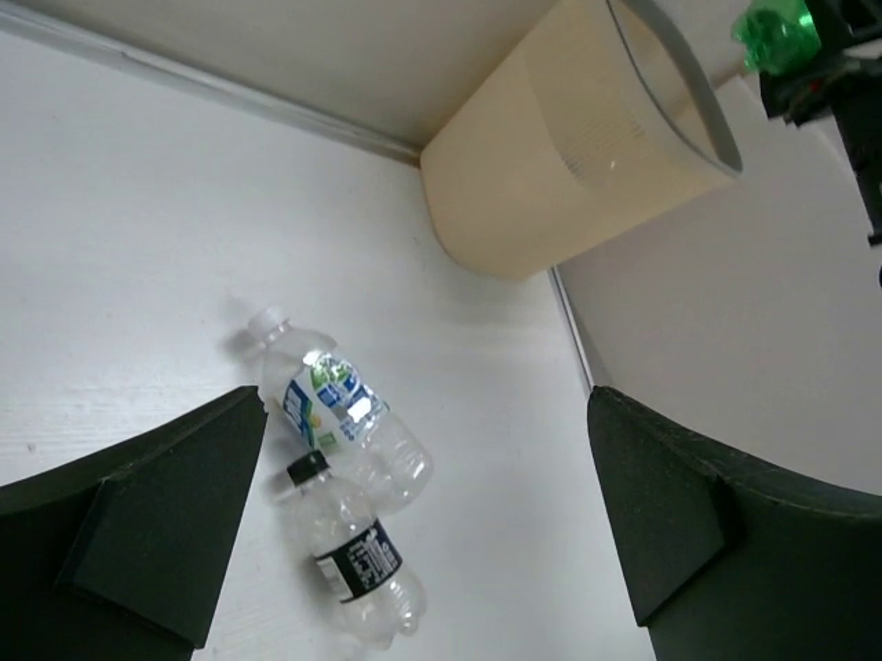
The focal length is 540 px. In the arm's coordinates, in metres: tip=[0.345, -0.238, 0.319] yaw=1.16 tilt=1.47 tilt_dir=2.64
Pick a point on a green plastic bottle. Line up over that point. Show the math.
Green plastic bottle: pixel (776, 30)
Spot straight below the gripper: (132, 550)
Gap right in the picture: about 0.250 m
Gap up in the picture: about 0.340 m
Picture right, in the arm's axes = (cos(yaw), sin(yaw)) = (cos(1.16), sin(1.16)) = (0.399, 0.917)
Picture up, in the arm's axes = (-sin(yaw), cos(yaw)) = (-0.917, 0.399)
Move = gap right * picture right + gap up * picture up = 0.250 * (0.399, 0.917) + 0.340 * (-0.917, 0.399) = (-0.212, 0.365) m
New position = tip + move = (0.345, -0.238) + (-0.212, 0.365) = (0.133, 0.127) m
Distance to move = sqrt((-0.212)^2 + 0.365^2) = 0.422 m
Lined up before the move (within 0.02 m)? 0.422 >= 0.02, so no
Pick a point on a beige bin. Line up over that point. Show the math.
Beige bin: pixel (596, 131)
Spot straight below the gripper: (132, 550)
Gap right in the picture: about 0.245 m
Gap up in the picture: about 0.373 m
Picture right, in the arm's axes = (cos(yaw), sin(yaw)) = (cos(1.16), sin(1.16)) = (0.399, 0.917)
Picture up, in the arm's axes = (-sin(yaw), cos(yaw)) = (-0.917, 0.399)
Move = gap right * picture right + gap up * picture up = 0.245 * (0.399, 0.917) + 0.373 * (-0.917, 0.399) = (-0.244, 0.373) m
New position = tip + move = (0.345, -0.238) + (-0.244, 0.373) = (0.101, 0.135) m
Distance to move = sqrt((-0.244)^2 + 0.373^2) = 0.446 m
Lined up before the move (within 0.02 m)? 0.446 >= 0.02, so no
